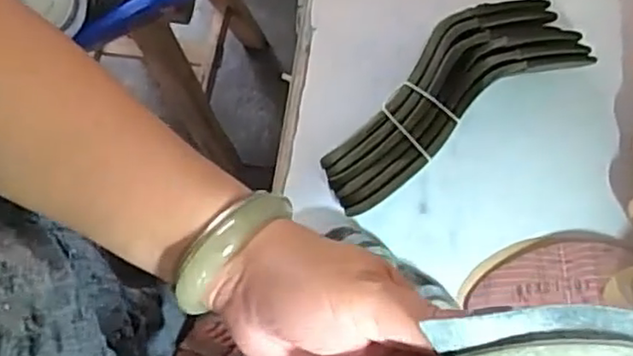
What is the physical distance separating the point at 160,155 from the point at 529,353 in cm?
18.1

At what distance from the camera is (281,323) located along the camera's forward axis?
0.274m

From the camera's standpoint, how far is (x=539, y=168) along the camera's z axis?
0.550 metres

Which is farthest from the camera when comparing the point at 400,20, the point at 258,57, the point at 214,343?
the point at 258,57

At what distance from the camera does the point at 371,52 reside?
595mm

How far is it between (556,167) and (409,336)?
0.342m

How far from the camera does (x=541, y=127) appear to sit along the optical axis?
1.811 feet

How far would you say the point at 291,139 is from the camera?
567 millimetres

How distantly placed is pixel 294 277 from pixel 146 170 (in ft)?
0.284

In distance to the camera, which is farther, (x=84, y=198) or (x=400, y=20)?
(x=400, y=20)

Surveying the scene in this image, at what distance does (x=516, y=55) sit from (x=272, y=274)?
30.1 cm

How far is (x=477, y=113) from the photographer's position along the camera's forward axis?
554 mm

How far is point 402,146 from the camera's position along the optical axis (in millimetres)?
504

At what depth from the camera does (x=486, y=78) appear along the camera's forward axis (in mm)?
498

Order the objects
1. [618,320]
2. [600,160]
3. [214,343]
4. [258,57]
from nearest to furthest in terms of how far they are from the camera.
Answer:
[618,320] → [600,160] → [214,343] → [258,57]

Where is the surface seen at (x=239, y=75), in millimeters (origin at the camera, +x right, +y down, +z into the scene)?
(-167, -223, 1426)

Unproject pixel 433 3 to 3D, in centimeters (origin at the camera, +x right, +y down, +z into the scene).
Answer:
(10.8, -16.0, 60.0)

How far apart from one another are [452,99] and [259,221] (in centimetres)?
26.0

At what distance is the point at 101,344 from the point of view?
1.100ft

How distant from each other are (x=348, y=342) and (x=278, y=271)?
0.140 ft

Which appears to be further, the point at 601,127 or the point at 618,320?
the point at 601,127

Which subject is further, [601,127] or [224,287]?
[601,127]

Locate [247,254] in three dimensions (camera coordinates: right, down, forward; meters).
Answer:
(-0.030, 0.033, 0.287)
